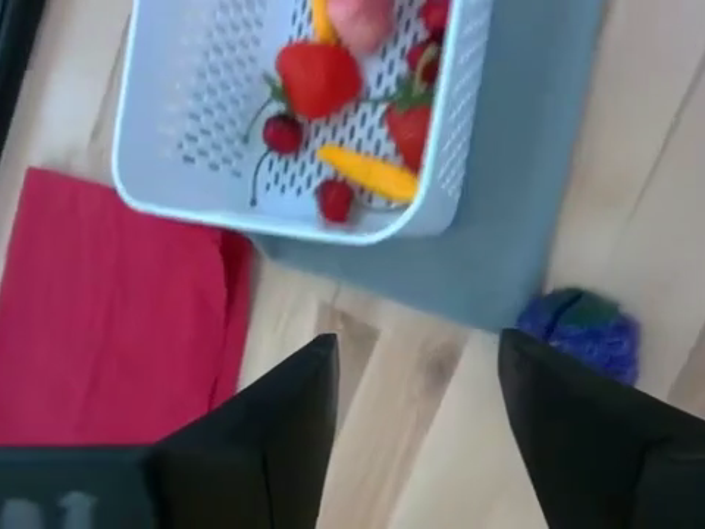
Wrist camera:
Q1. How far forward is the small dark red round fruit at (284, 134), measured from the fingertips along where the gripper points?
[A] 6.8 inches [B] 4.4 inches
A1. A

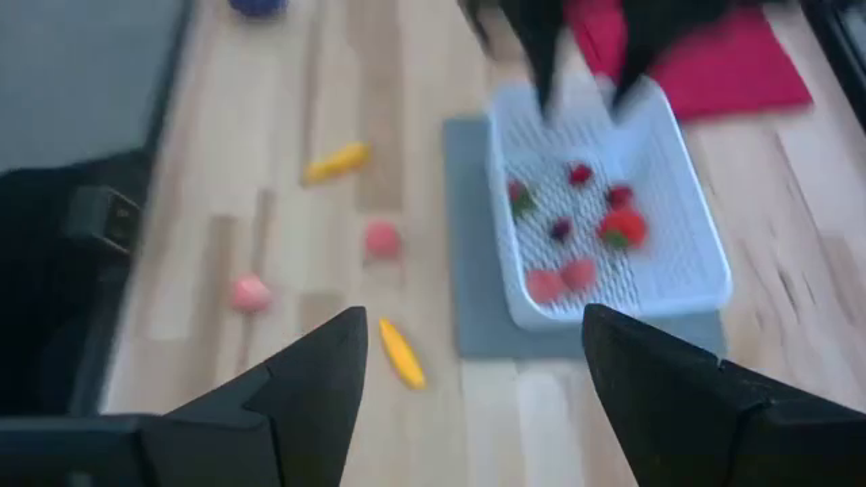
Q2. How far forward is the pink fruit at (578, 271), measured from the fingertips along where the gripper points?
[A] 2.2 inches [B] 19.4 inches [C] 9.3 inches [D] 4.5 inches
A2. C

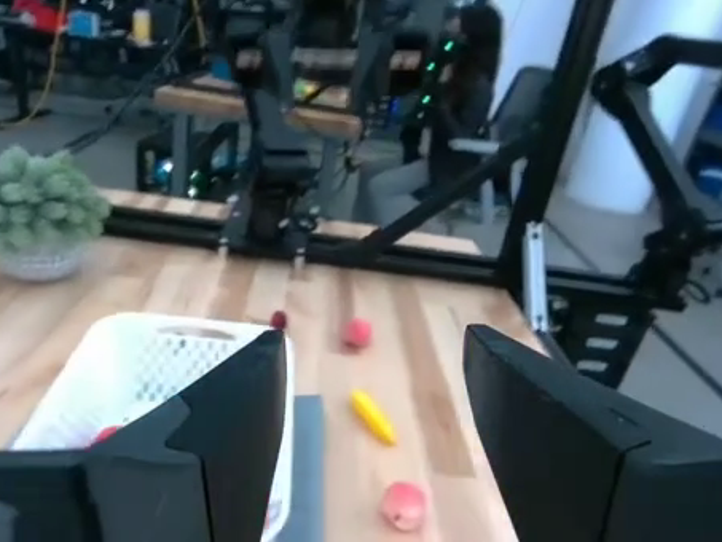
Q3. How far forward is the small pink fruit at (404, 504), measured from the fingertips along where the gripper points?
[A] 14.9 inches [B] 3.5 inches [C] 7.2 inches [D] 30.5 inches
A3. C

